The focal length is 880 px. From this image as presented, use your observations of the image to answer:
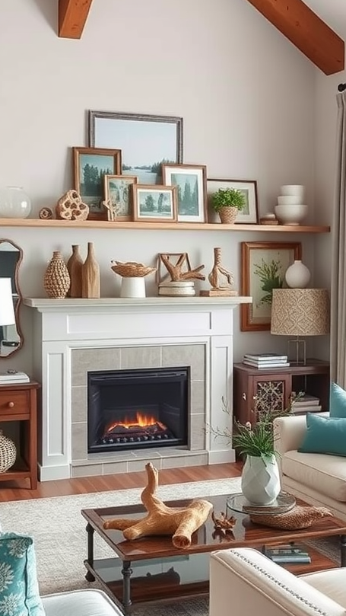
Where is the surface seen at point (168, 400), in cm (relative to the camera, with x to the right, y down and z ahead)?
(-3, 67, 634)

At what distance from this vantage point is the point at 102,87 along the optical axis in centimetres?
620

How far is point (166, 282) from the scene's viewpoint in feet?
20.6

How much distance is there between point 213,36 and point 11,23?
4.92 ft

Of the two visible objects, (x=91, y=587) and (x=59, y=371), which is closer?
(x=91, y=587)

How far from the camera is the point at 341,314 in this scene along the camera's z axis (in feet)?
20.4

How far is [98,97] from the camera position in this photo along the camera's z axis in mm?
6185

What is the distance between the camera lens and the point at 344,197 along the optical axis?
243 inches

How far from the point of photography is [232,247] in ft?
21.8

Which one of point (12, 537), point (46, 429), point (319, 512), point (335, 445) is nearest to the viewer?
point (12, 537)

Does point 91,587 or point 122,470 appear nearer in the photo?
point 91,587

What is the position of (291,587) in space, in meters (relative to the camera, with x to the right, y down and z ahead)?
(0.33, 0.77, 2.40)

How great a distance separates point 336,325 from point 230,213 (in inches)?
43.5

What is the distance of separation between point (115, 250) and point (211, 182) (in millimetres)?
903

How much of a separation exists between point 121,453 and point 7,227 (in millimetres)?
1728

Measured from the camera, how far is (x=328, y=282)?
6790 millimetres

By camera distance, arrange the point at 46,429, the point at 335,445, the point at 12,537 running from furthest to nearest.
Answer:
1. the point at 46,429
2. the point at 335,445
3. the point at 12,537

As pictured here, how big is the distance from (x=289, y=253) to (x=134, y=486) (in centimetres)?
227

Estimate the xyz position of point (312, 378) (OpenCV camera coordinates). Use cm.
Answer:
(108, 54, 678)

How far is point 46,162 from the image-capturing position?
6.07 m

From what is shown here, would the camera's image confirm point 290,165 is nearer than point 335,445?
No

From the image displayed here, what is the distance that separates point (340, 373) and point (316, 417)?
1.51 m

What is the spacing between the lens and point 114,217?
6.14 m
